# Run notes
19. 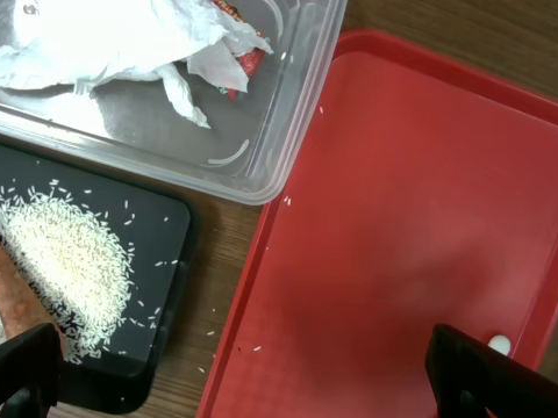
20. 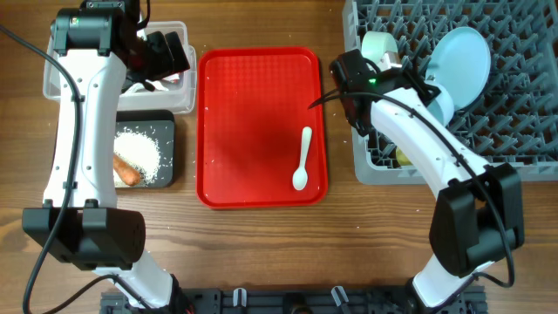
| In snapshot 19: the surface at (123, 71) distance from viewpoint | 10.8 inches |
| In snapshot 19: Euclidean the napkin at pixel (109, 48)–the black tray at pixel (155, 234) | 5.9 inches |
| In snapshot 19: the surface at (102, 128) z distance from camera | 11.7 inches |
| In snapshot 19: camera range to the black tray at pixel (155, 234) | 12.4 inches |
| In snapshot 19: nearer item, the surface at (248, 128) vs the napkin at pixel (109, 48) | the napkin at pixel (109, 48) |
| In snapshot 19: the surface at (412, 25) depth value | 13.3 inches |
